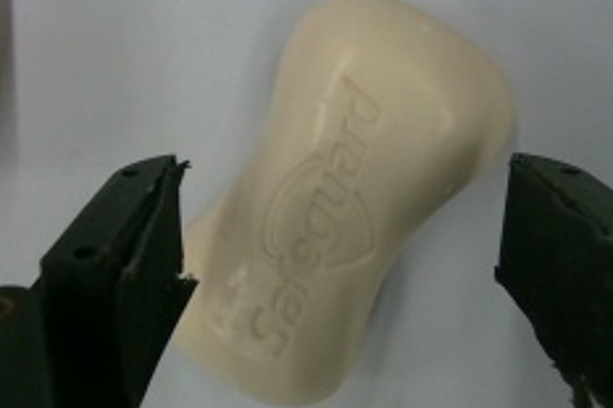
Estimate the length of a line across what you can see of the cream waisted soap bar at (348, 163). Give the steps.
Real size ≈ 9.1 cm
Opposite edges: (210, 371), (441, 25)
Apparent size = √((441 − 210)² + (371 − 25)²) = 416 px
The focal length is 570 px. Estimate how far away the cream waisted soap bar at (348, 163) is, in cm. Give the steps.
Depth = focal length × real size / apparent size = 570 × 9.1 / 416 = 12.5 cm
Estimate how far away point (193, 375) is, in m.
0.156
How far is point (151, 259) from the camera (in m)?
0.081
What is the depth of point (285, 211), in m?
0.121
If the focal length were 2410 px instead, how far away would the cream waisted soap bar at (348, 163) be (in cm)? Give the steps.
Depth = focal length × real size / apparent size = 2410 × 9.1 / 416 = 52.7 cm
